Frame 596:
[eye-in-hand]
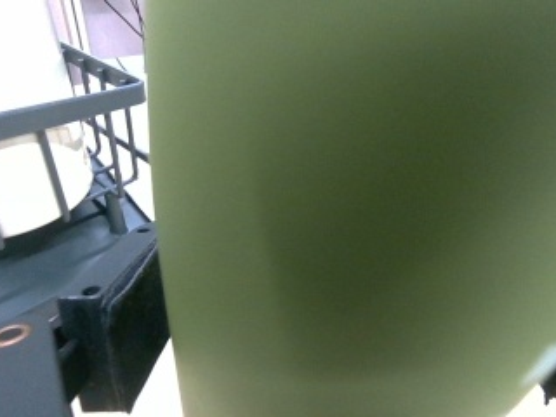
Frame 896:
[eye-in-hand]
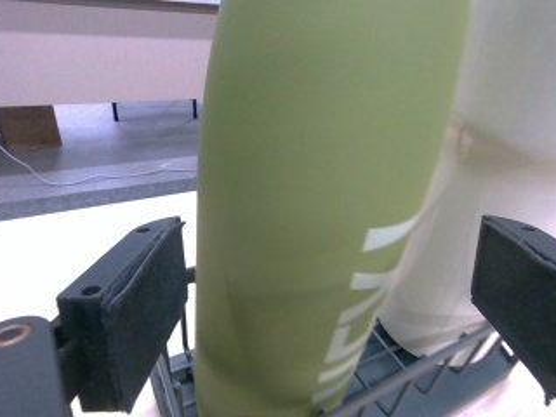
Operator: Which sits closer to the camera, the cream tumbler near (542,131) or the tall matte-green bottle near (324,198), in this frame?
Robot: The tall matte-green bottle
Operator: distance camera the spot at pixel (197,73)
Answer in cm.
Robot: Approximately 157.0 centimeters
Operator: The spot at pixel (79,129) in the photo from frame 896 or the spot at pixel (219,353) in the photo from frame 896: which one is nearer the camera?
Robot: The spot at pixel (219,353) in the photo from frame 896
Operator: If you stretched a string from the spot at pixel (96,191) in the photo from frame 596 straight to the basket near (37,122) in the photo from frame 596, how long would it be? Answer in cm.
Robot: Approximately 5.8 centimeters
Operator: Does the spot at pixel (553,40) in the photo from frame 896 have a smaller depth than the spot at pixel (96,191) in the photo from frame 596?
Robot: Yes
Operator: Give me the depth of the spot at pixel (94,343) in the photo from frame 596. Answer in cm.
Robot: Approximately 6.8 centimeters
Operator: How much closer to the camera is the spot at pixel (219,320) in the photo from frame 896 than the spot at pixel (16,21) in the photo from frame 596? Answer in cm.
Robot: 2.7 centimeters
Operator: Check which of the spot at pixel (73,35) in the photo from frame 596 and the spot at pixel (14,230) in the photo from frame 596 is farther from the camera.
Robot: The spot at pixel (73,35) in the photo from frame 596
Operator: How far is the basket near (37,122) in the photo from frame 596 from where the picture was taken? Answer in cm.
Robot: Approximately 14.8 centimeters
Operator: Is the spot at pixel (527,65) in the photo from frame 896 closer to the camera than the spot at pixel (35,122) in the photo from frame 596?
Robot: Yes
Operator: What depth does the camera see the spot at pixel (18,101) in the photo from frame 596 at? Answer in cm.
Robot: Approximately 14.7 centimeters
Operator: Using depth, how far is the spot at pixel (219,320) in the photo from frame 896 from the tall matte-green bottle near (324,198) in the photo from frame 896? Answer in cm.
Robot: Approximately 4.9 centimeters
